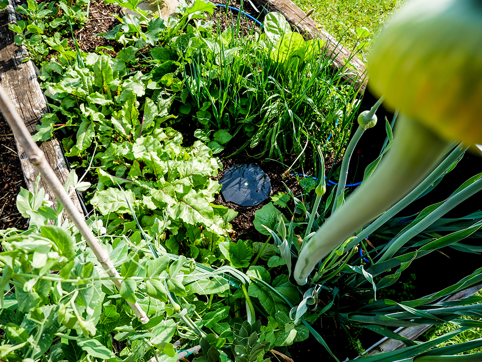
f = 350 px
| the broad green leaf at pixel (112, 201) distance from viewpoint | 98 centimeters |
| object width the black irrigation cover | 14 centimeters |
| the black irrigation cover distance from lens | 121 centimeters |
| the broad green leaf at pixel (112, 201) width (real) | 7 centimeters |
